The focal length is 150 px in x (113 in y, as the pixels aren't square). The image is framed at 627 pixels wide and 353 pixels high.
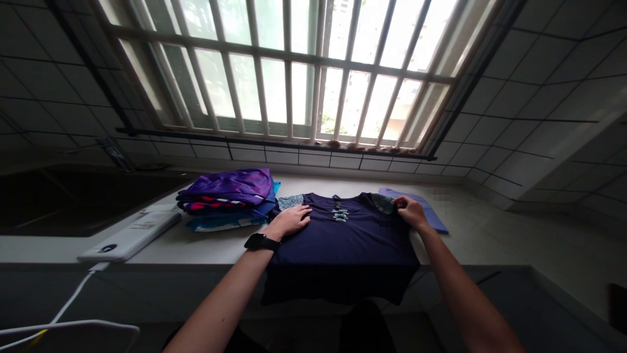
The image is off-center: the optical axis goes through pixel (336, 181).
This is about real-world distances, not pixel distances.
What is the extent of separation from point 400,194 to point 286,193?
1.518 ft

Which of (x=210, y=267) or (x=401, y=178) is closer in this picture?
(x=210, y=267)

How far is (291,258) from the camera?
1.111 feet

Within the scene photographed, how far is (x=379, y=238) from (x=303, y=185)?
385 millimetres

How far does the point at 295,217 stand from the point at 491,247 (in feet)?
1.911

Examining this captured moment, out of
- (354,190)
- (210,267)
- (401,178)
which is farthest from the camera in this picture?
(401,178)

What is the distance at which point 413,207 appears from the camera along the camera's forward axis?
420mm

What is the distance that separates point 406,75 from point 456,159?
1.834 ft

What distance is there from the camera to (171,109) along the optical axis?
0.579 metres

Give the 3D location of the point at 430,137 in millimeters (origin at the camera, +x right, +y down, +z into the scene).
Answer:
(422, -263, 694)

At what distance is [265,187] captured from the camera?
1.487 feet

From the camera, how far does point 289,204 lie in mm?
513

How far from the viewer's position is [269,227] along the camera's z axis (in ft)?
1.209

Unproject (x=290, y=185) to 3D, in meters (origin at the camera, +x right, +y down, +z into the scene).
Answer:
(-0.191, 0.025, 0.632)

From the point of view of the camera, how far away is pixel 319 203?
542 millimetres

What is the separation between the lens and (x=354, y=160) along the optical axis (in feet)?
2.499

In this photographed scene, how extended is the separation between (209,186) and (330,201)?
0.358m

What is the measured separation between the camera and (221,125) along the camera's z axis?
665 mm

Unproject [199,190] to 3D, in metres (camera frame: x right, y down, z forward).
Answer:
(-0.344, 0.032, 0.384)

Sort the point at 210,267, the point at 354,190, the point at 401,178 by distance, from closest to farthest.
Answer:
the point at 210,267
the point at 354,190
the point at 401,178

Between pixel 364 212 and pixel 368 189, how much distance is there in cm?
20.3

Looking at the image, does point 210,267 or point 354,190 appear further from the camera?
point 354,190
